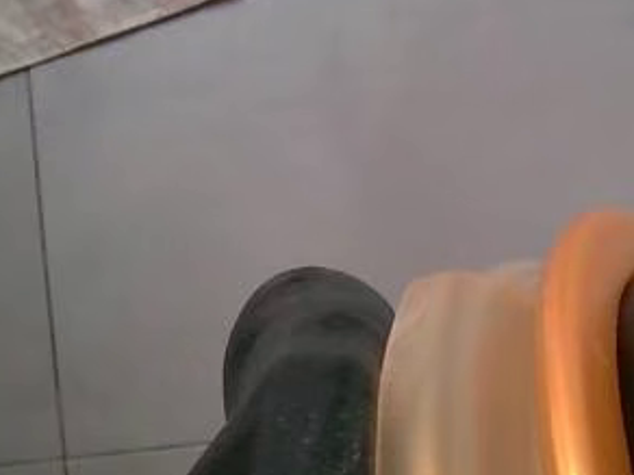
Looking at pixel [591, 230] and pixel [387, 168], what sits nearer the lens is pixel [591, 230].
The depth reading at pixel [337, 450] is 6.6cm.
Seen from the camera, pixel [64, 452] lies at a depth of 67.1cm.
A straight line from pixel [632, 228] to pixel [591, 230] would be 0.9cm long.
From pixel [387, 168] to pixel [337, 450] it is 61.8cm.
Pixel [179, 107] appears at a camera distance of 67.8cm.
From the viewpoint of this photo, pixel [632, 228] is 9.3cm away.
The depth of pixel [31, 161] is 67.7cm.
